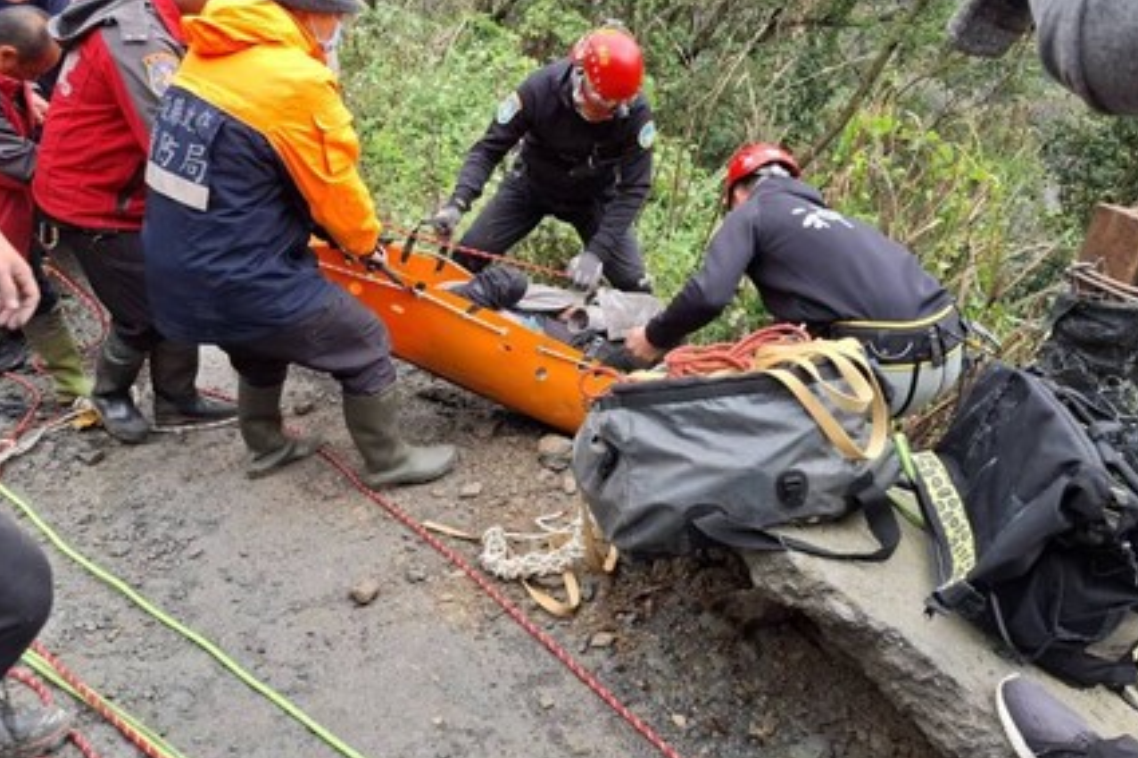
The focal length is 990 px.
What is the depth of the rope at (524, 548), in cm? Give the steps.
Edges: (477, 560), (583, 541)
Actual span ≈ 36.1 cm
Span in the image = √((583 - 477)² + (560 - 541)²) = 108 px
Distance = focal length × actual span / span in the image = 990 × 36.1 / 108 = 330.9 cm
